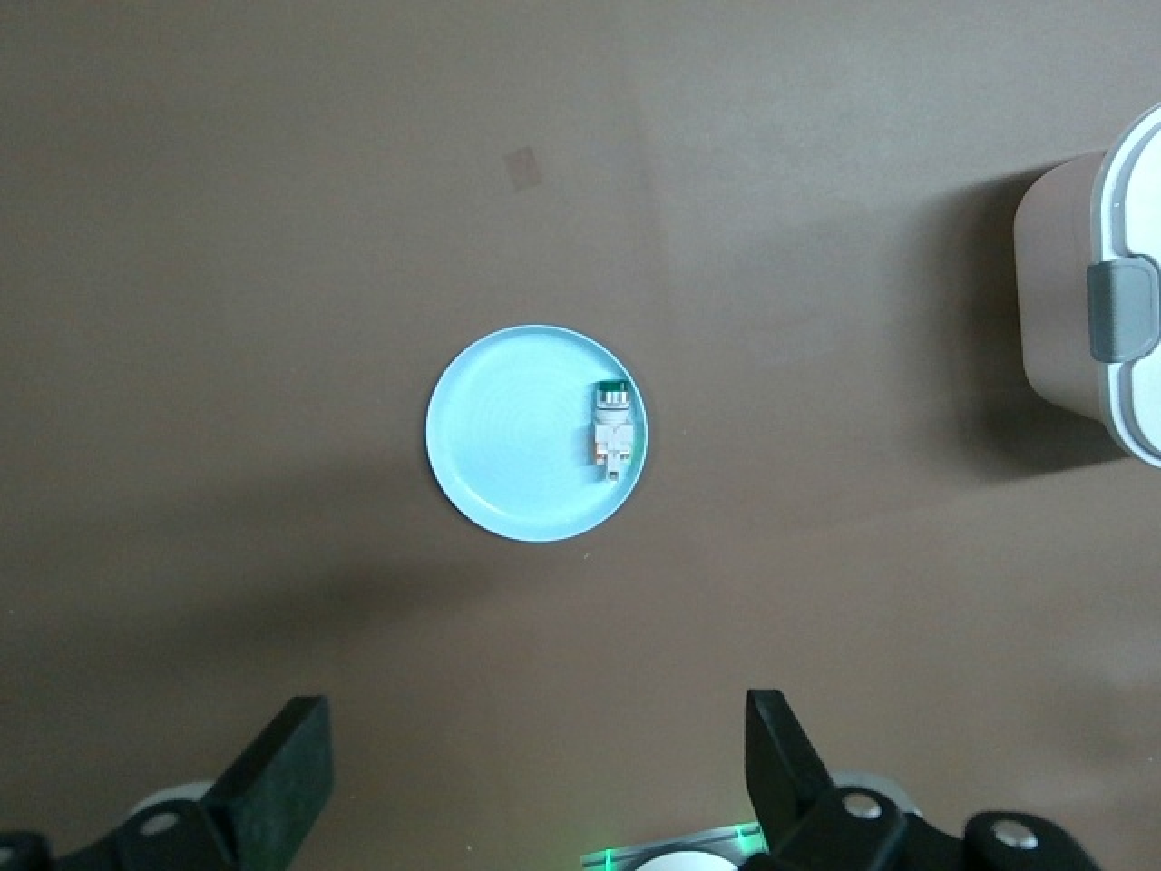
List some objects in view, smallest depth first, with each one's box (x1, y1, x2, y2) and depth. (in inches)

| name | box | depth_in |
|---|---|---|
| white lidded container | [1014, 105, 1161, 468] | 17.8 |
| small white plastic connector | [593, 381, 635, 483] | 22.4 |
| light blue plate | [426, 325, 648, 543] | 23.6 |

